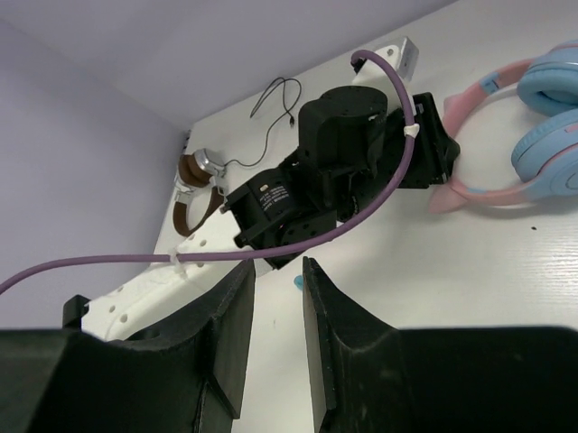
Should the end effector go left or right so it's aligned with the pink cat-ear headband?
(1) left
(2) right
(2) right
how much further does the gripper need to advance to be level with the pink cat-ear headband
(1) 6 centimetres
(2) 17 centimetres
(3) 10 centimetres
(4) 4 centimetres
(2) 17 centimetres
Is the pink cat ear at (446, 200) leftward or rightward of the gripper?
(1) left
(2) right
(2) right
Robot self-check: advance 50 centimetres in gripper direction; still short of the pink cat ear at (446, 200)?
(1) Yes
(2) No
(2) No
